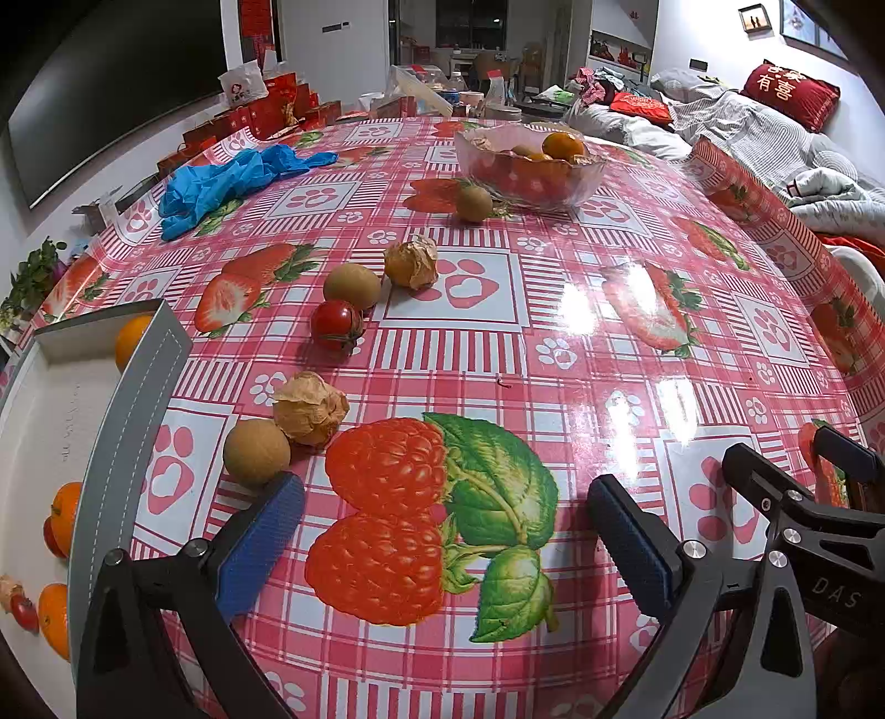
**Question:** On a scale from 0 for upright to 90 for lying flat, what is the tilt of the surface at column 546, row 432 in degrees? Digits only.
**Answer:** 90

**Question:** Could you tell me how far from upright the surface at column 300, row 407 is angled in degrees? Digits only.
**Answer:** 68

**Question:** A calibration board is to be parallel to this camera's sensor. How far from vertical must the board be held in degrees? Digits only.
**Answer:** 51

